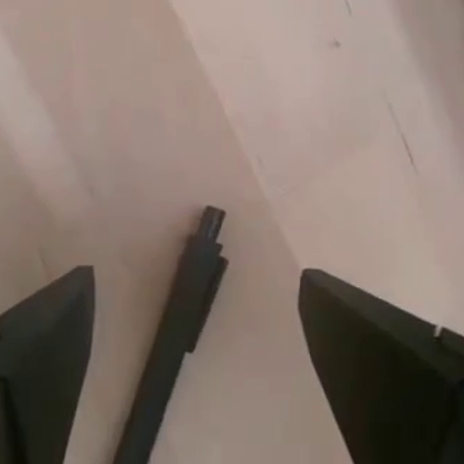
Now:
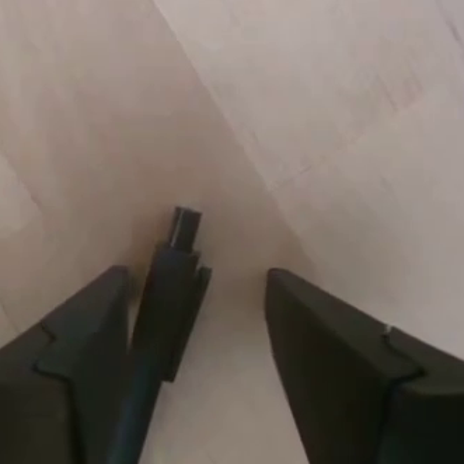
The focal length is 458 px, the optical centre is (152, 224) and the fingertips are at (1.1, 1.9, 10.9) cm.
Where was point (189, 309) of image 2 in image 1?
[210, 292]
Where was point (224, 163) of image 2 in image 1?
[238, 177]
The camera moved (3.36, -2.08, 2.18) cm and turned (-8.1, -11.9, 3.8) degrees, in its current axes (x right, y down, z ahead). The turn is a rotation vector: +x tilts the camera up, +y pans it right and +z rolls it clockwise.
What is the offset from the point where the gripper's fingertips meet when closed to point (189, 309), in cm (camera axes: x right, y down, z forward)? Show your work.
Match in image 1: (210, 292)
Lens distortion: small
Without the rotation = (210, 292) rotated by (8.1, 11.9, -3.8) degrees = (312, 221)
Shift in x = 312 − 189 = 123 px
Pixels from centre = 312 − 152 = 160 px
Depth = (focal length × move right − pixels from centre × move ahead) ÷ shift = (458 × 3.36 − 160 × 2.18) ÷ 123 = (1538.88 − 348.8) ÷ 123 = 1190.08 ÷ 123 = 9.7 cm
Right of the camera = (x − centre x) × depth ÷ focal length = (189 − 152) × 9.7 ÷ 458 = 0.8 cm
Down from the camera = (y − centre y) × depth ÷ focal length = (309 − 224) × 9.7 ÷ 458 = 1.8 cm
From the fingertips = (right, down, depth) − fingertips = (0.8, 1.8, 9.7) − (1.1, 1.9, 10.9) = (-0.3, -0.1, -1.2) cm
Would closing now pinch that exact spot? yes
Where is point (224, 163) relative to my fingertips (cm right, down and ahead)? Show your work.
Match in image 1: (238, 177)
Lens distortion: small
Without the rotation = (238, 177) rotated by (8.1, 11.9, -3.8) degrees = (340, 95)
Shift in x = 340 − 224 = 116 px
Pixels from centre = 340 − 152 = 188 px
Depth = (focal length × move right − pixels from centre × move ahead) ÷ shift = (458 × 3.36 − 188 × 2.18) ÷ 116 = (1538.88 − 409.84) ÷ 116 = 1129.04 ÷ 116 = 9.7 cm
Right of the camera = (x − centre x) × depth ÷ focal length = (224 − 152) × 9.7 ÷ 458 = 1.5 cm
Down from the camera = (y − centre y) × depth ÷ focal length = (163 − 224) × 9.7 ÷ 458 = -1.3 cm
From the fingertips = (right, down, depth) − fingertips = (1.5, -1.3, 9.7) − (1.1, 1.9, 10.9) = (0.4, -3.2, -1.2) cm
Would closing now pinch that exact spot? no
